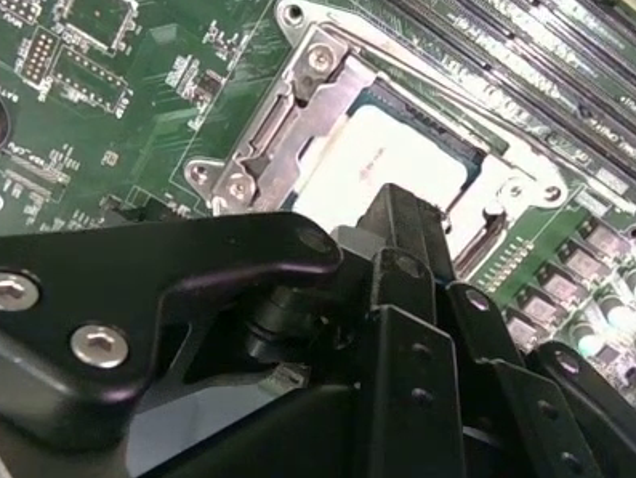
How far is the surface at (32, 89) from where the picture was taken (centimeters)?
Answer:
That's 19.5 cm.
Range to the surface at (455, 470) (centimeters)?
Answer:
7.2 cm from the camera.
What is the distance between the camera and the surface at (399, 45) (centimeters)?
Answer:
Roughly 17.9 cm from the viewpoint.
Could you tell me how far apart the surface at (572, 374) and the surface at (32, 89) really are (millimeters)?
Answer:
My estimate is 170 mm.
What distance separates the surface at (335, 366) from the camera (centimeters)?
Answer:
10.6 cm, roughly.
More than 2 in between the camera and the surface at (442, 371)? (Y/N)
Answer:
Y
